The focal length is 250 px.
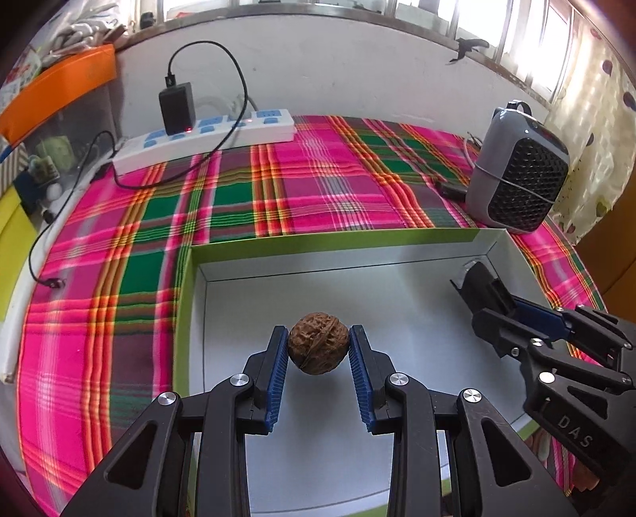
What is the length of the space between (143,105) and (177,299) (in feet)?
1.464

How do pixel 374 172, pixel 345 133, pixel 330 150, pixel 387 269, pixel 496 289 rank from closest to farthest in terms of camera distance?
pixel 496 289 → pixel 387 269 → pixel 374 172 → pixel 330 150 → pixel 345 133

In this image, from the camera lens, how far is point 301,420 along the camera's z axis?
4.24 inches

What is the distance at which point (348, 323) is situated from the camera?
0.143m

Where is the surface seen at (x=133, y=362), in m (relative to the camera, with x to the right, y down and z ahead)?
(-0.114, 0.057, 0.112)

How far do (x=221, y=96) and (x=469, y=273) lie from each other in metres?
0.464

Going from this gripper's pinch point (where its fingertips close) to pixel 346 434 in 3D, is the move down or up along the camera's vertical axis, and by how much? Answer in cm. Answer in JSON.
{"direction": "down", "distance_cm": 4.9}

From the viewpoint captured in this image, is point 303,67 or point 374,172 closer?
point 374,172

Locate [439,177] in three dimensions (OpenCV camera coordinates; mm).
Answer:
(154, -119, 268)

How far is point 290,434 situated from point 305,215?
0.157 metres

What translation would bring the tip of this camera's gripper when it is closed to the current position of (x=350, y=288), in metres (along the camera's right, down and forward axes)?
(0.022, -0.024, 0.026)

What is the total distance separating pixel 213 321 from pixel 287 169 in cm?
17.5

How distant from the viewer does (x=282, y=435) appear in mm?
102

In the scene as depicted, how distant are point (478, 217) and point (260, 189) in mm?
222

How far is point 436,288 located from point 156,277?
0.665ft

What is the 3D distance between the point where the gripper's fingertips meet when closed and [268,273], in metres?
0.051

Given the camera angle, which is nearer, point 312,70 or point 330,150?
point 330,150

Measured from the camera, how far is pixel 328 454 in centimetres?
9.8

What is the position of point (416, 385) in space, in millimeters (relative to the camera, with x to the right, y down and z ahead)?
(33, 39, 72)

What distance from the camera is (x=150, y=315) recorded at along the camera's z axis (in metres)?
0.132

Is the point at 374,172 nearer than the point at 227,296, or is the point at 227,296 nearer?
the point at 227,296

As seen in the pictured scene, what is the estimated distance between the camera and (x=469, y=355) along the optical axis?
0.134 m

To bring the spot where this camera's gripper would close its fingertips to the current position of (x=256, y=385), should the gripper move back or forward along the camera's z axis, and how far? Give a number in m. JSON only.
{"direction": "back", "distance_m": 0.057}

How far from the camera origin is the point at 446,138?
387mm

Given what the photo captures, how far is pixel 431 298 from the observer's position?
0.157 metres

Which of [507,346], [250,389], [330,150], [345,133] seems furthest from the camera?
[345,133]

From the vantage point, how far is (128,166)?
228 mm
